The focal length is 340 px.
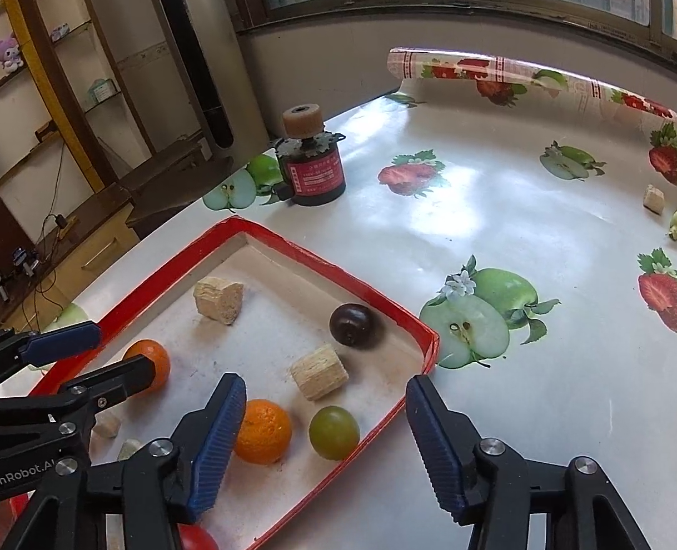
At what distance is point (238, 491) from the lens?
152 millimetres

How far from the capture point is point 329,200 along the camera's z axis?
1.044 feet

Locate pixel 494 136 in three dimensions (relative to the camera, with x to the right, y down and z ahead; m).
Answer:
(0.191, -0.169, 0.362)

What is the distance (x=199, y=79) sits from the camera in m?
1.47

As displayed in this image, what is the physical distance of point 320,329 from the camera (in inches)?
8.59

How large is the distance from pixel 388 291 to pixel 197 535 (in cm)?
19.1

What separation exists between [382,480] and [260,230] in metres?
0.19

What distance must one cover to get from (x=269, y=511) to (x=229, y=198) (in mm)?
287

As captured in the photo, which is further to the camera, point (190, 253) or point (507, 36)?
point (507, 36)

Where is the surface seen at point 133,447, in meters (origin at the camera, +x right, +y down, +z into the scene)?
(-0.117, 0.098, 0.152)

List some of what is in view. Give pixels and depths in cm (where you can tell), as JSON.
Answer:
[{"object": "glossy white desk", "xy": [526, 377], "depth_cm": 17.1}, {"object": "small tan block", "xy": [654, 199]}]

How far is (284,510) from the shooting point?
14.3 centimetres

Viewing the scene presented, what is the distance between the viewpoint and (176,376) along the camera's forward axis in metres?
0.21

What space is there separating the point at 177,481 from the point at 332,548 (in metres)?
0.11

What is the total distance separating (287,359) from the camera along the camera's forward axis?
0.21 m

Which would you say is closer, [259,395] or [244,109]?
[259,395]

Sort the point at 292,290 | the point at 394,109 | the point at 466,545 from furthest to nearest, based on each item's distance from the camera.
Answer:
the point at 394,109 → the point at 292,290 → the point at 466,545

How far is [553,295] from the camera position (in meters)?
0.20
